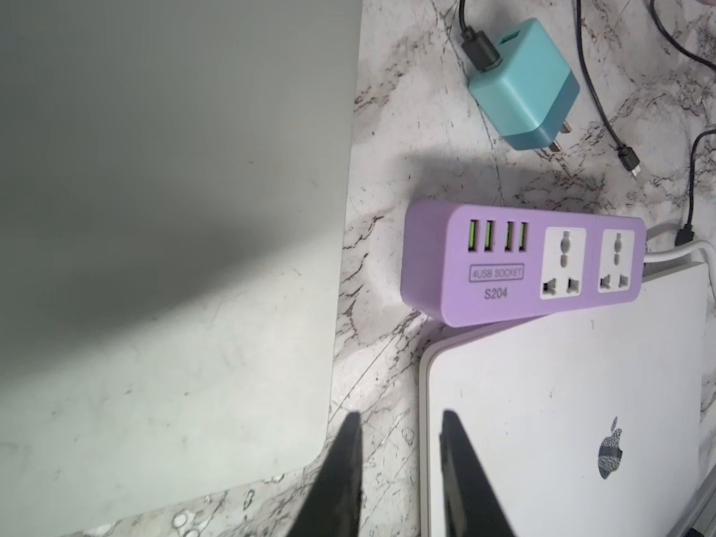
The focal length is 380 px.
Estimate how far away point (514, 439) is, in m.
0.206
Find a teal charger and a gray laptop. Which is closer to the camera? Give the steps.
Teal charger: at (527, 90), depth ≈ 17.7 cm
Gray laptop: at (94, 118), depth ≈ 10.4 cm
Comparison: 10.4 < 17.7
Closer to the camera: gray laptop
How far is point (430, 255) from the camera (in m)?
0.157
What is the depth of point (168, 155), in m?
0.113
